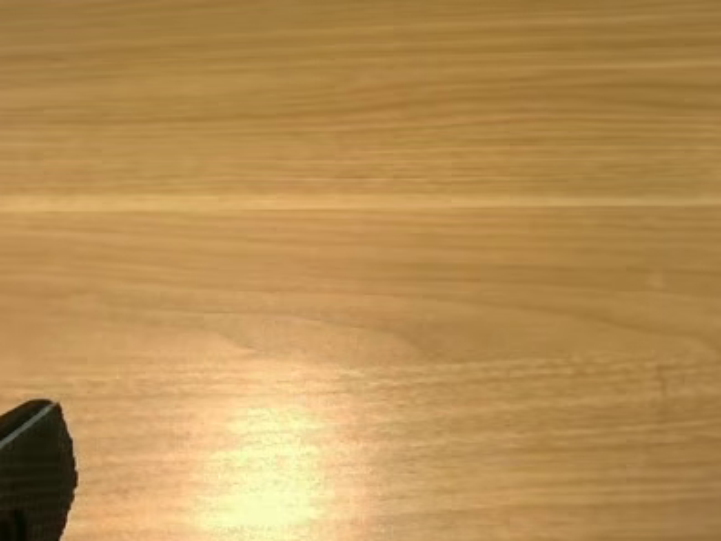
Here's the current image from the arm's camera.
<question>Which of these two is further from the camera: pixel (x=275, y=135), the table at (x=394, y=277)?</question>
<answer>That's pixel (x=275, y=135).</answer>
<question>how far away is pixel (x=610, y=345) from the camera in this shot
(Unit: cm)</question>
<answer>25.2 centimetres or so.</answer>
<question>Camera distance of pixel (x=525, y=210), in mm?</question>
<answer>I'd estimate 302 millimetres.</answer>
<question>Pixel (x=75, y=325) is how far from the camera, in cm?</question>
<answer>The depth is 28.3 centimetres.</answer>
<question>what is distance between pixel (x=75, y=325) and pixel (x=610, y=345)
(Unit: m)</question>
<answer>I get 0.201 metres.</answer>
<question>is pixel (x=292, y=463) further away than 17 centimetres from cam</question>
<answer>Yes</answer>
